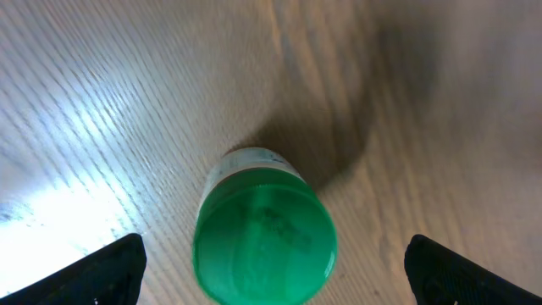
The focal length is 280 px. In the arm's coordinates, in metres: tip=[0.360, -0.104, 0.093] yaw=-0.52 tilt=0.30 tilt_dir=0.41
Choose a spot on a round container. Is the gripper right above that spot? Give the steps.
Round container: pixel (264, 254)
Going straight down, the gripper lands at: (261, 220)
Offset right in the picture ≈ 0.001 m
Offset up in the picture ≈ -0.016 m
Picture right, in the arm's axes = (cos(yaw), sin(yaw)) = (cos(-0.52), sin(-0.52)) = (0.868, -0.497)
Picture up, in the arm's axes = (-sin(yaw), cos(yaw)) = (0.497, 0.868)
Move = offset right × picture right + offset up × picture up = 0.001 × (0.868, -0.497) + (-0.016) × (0.497, 0.868) = (-0.007, -0.014) m
Goal = tip + move = (0.360, -0.104) + (-0.007, -0.014) = (0.353, -0.118) m
Length of the move = √((-0.007)² + (-0.014)²) = 0.016 m
Lined up (within 0.02 m)? 0.016 < 0.02, so yes
